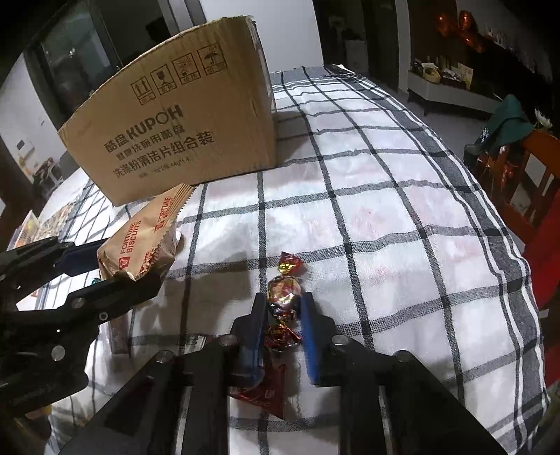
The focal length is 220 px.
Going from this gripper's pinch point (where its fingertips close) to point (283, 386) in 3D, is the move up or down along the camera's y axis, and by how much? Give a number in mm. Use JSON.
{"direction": "down", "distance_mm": 39}

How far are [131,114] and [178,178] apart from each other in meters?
0.09

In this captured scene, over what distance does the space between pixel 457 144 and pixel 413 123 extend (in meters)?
1.72

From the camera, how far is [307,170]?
193 millimetres

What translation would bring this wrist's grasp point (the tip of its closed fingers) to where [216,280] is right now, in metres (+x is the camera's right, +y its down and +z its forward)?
(-0.049, -0.008, 0.019)

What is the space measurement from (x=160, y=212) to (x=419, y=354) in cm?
16.0

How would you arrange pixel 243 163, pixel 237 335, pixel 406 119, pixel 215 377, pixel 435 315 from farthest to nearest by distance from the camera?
1. pixel 406 119
2. pixel 243 163
3. pixel 435 315
4. pixel 237 335
5. pixel 215 377

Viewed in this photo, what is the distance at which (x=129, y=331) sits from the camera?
13.6cm

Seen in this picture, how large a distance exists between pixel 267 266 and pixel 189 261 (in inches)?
2.60

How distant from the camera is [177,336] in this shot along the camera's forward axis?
129 mm

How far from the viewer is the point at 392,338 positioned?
0.340 ft

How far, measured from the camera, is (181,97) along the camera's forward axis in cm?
12.8

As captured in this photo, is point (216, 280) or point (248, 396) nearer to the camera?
point (248, 396)

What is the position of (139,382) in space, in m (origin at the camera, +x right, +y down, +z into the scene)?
(-0.048, 0.047, 0.048)

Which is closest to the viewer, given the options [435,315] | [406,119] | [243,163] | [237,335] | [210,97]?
[237,335]

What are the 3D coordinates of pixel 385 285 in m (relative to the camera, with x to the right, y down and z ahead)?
(0.064, 0.028, 0.122)

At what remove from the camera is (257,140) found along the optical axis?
17.2 cm

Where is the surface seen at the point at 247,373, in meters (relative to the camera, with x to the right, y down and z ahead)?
(-0.012, 0.045, 0.064)

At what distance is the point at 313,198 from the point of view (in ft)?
0.56

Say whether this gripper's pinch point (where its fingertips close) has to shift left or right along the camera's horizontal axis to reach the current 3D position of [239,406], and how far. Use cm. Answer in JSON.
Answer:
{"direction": "left", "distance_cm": 2.6}

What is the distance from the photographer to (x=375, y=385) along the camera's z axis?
0.170ft

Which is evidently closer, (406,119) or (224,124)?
(224,124)

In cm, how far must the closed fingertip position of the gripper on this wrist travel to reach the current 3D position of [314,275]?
2.5

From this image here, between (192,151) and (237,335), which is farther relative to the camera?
(192,151)

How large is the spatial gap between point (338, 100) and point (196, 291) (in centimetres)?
32.3

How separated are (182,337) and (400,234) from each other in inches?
6.71

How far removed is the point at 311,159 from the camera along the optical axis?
0.20 metres
